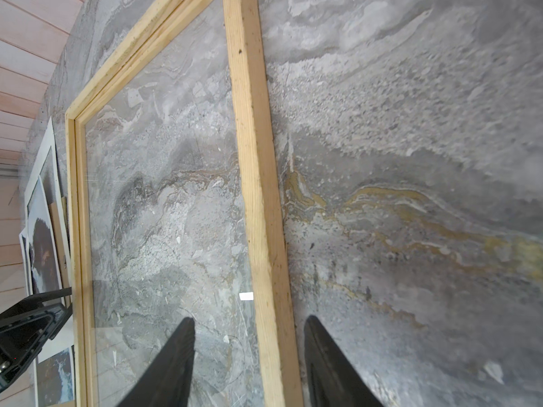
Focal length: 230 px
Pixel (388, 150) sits 11.4cm from the camera.
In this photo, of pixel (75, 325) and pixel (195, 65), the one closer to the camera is pixel (195, 65).
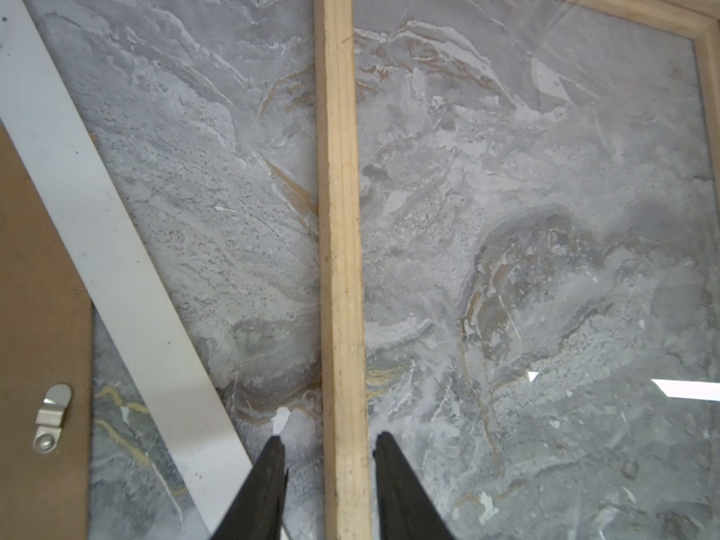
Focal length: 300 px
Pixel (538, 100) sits 21.2cm from the camera.
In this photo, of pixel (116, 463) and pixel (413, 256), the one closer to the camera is pixel (116, 463).
